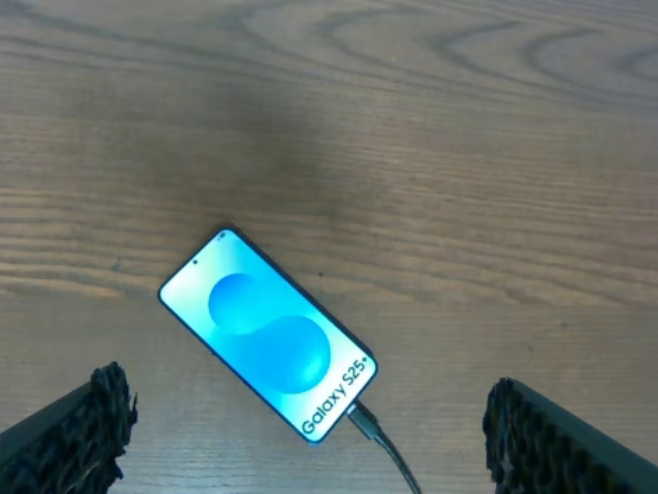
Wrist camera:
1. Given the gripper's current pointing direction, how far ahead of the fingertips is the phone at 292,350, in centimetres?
18.7 cm.
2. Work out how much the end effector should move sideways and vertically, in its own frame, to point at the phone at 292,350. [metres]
Left: 0.012 m, down: 0.139 m.
